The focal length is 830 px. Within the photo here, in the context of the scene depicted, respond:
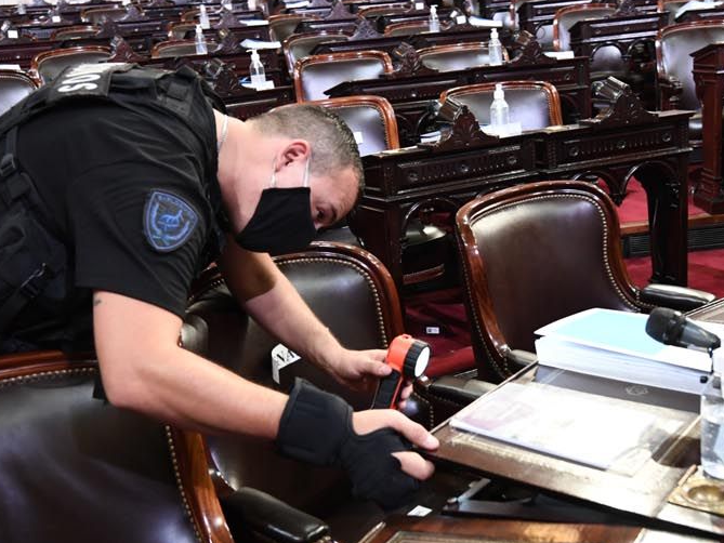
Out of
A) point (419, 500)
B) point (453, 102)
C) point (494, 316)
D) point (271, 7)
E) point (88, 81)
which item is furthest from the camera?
point (271, 7)

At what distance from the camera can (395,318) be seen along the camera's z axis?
5.03ft

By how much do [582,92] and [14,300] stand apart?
11.2 feet

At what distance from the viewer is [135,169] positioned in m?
1.00

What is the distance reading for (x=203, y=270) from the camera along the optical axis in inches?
54.9

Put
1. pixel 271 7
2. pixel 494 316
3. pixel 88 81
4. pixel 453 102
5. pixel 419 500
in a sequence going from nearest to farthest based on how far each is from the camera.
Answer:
pixel 419 500 → pixel 88 81 → pixel 494 316 → pixel 453 102 → pixel 271 7

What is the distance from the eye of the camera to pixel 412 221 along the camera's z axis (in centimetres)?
295

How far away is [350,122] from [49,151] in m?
1.90

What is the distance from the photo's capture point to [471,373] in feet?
6.55

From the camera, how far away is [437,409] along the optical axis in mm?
1565

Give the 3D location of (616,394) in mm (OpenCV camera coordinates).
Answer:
(330, 160, 1081)

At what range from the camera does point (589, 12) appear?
5.37 m

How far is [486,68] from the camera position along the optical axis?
3.75 m

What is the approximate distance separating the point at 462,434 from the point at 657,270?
7.06 ft

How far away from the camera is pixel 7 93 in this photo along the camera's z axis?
3430mm

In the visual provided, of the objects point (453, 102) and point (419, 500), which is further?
point (453, 102)

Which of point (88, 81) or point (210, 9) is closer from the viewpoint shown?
point (88, 81)

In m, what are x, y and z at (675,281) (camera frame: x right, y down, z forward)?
(1.09, 0.04, 2.89)

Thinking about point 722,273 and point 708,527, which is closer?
point 708,527

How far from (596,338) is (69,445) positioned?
706 mm

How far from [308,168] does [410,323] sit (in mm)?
1899

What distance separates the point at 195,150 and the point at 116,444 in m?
0.39

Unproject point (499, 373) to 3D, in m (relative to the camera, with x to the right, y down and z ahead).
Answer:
(0.28, 0.21, 1.70)
